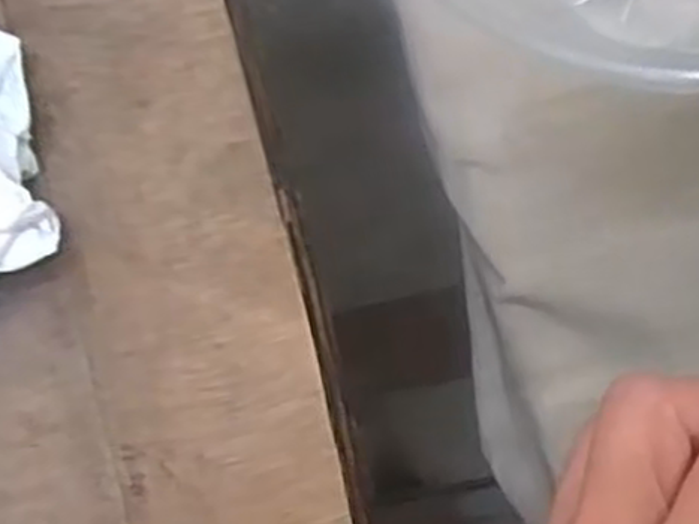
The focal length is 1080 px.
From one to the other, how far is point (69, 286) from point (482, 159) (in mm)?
103

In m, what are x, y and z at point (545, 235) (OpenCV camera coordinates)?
(0.049, -0.007, 0.266)

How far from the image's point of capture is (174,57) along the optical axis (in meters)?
0.266

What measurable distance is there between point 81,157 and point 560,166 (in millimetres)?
112

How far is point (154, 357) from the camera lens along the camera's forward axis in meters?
0.267

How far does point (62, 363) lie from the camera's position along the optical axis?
0.897 ft

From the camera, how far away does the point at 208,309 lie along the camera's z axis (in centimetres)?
26.2

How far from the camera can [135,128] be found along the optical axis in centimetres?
26.8

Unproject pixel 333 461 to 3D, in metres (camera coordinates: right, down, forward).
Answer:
(-0.003, 0.047, 0.253)

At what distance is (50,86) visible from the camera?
10.84 inches

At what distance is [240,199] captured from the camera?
261 millimetres

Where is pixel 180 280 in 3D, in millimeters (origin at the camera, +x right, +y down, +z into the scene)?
(-38, 5, 264)

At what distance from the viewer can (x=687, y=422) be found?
0.733 ft

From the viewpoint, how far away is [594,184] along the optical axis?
259 mm
